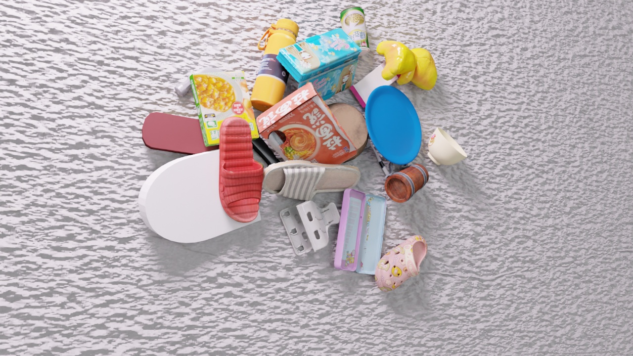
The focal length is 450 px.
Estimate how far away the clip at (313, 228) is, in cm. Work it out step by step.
Edges: (286, 233), (339, 215)
Actual span parallel to the image plane ≈ 14.0 cm
Span in the image = √((339 − 286)² + (233 − 215)²) = 56 px
Distance = focal length × actual span / span in the image = 450 × 14.0 / 56 = 112.5 cm
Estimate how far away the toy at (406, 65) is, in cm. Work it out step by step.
Edges: (376, 50), (435, 67)
Actual span parallel to the image plane ≈ 17.5 cm
Span in the image = √((435 − 376)² + (67 − 50)²) = 61 px
Distance = focal length × actual span / span in the image = 450 × 17.5 / 61 = 129.1 cm
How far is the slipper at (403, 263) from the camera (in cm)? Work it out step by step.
Edges: (375, 280), (427, 247)
Actual span parallel to the image plane ≈ 16.5 cm
Span in the image = √((427 − 375)² + (280 − 247)²) = 62 px
Distance = focal length × actual span / span in the image = 450 × 16.5 / 62 = 119.8 cm
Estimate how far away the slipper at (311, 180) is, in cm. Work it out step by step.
Edges: (263, 172), (357, 182)
Actual span parallel to the image plane ≈ 23.6 cm
Span in the image = √((357 − 263)² + (182 − 172)²) = 95 px
Distance = focal length × actual span / span in the image = 450 × 23.6 / 95 = 111.8 cm
